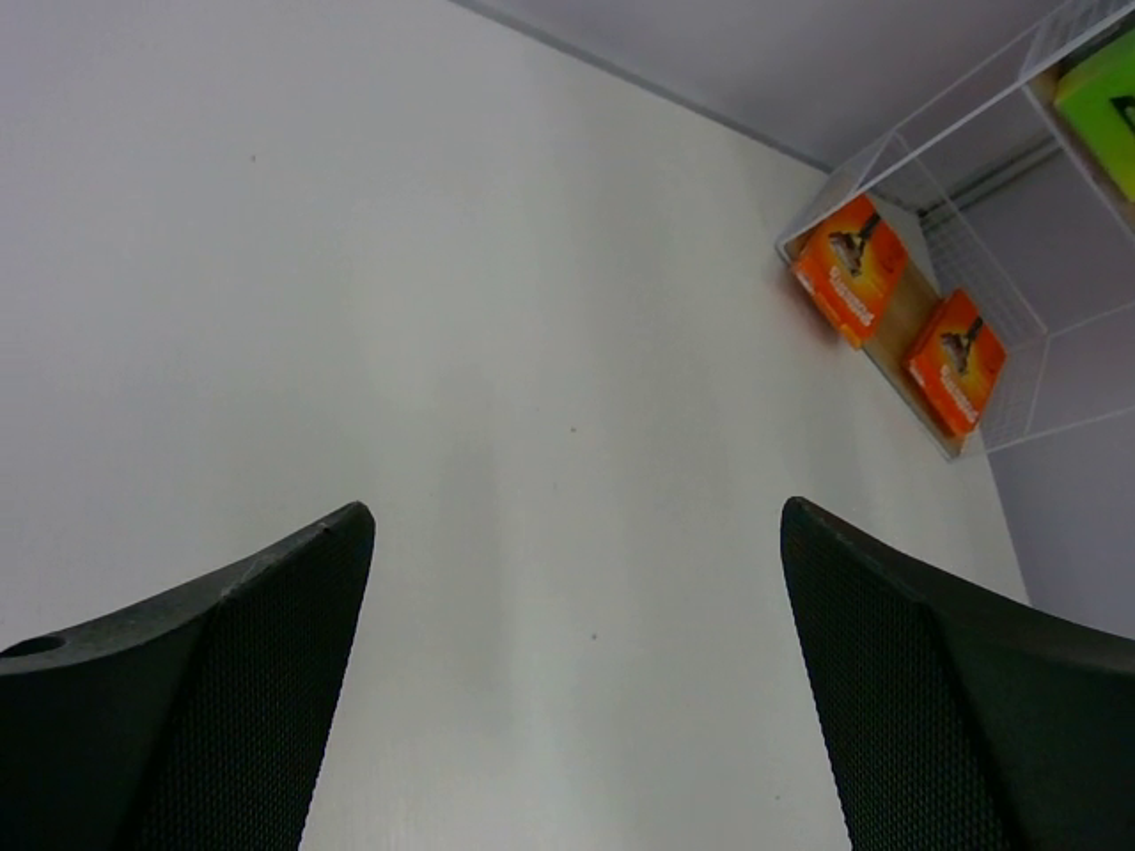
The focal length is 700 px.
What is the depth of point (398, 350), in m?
0.43
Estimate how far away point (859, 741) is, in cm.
10.7
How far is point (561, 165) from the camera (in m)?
0.56
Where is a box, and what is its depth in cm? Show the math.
Location: (848, 266)
Edges: (820, 225), (885, 303)
Span in pixels = √((885 − 820)² + (303 − 225)²) = 102 px
Physical span ≈ 10.3 cm
Depth = focal length × physical span ÷ span in pixels = 700 × 10.3 ÷ 102 = 70.7 cm
